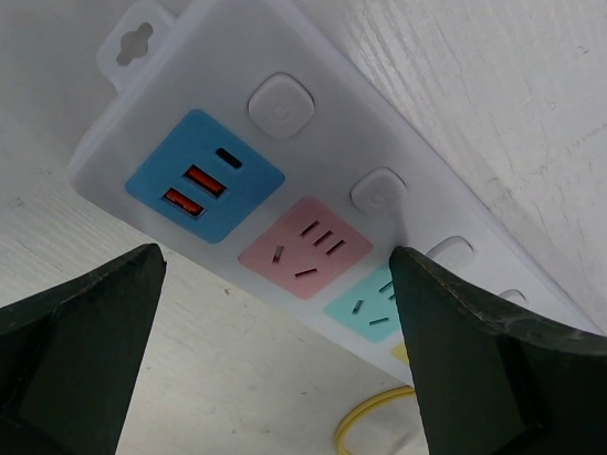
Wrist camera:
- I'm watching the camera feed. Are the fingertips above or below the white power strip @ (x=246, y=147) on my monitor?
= below
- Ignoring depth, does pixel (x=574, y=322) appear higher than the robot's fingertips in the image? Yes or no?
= no
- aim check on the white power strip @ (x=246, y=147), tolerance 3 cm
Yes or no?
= no
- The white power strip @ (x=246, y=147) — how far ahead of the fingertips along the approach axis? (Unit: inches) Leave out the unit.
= 0.3
